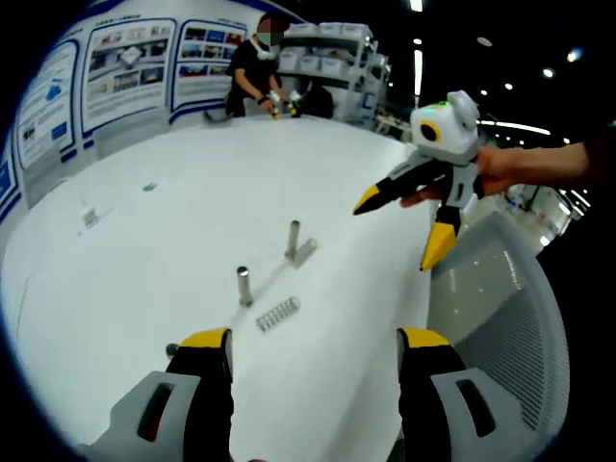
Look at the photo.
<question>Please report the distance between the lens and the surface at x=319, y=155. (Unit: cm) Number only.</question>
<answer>67.2</answer>
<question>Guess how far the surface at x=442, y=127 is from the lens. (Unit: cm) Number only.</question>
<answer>15.7</answer>
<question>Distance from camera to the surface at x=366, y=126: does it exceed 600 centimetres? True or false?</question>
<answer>False</answer>
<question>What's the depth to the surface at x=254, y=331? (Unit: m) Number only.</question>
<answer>0.193</answer>
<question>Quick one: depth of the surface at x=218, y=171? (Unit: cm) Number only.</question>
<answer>45.9</answer>
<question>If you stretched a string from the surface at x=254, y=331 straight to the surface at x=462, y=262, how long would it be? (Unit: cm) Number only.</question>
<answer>34.2</answer>
